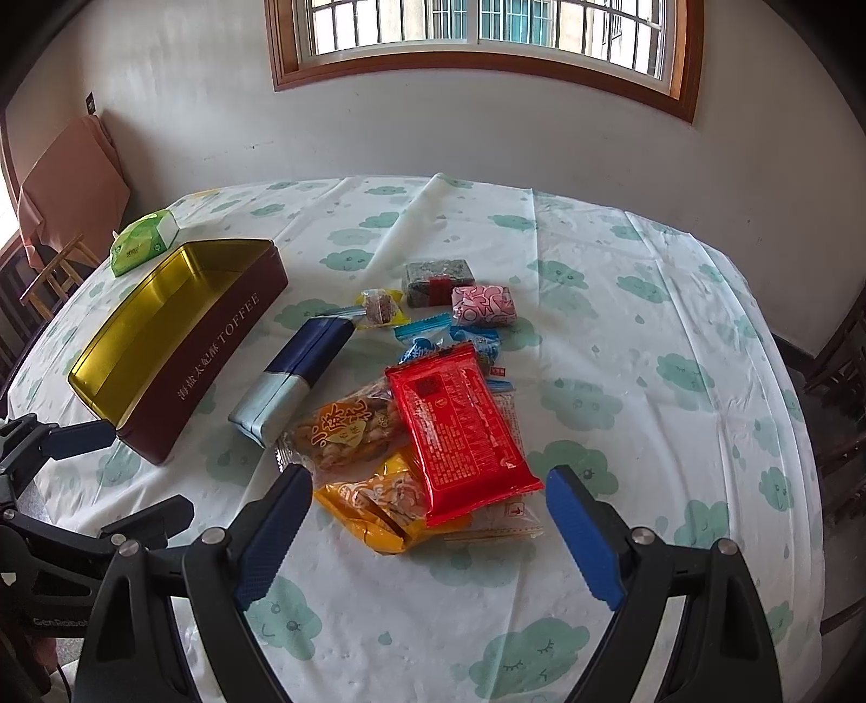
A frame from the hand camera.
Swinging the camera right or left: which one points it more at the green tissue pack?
Left
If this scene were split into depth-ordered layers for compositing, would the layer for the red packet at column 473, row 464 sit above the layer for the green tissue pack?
Yes
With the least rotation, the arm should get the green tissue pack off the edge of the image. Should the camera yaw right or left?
Right
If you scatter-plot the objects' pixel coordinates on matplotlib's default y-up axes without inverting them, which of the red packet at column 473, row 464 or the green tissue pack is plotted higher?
The red packet
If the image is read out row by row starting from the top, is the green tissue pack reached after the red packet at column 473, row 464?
No
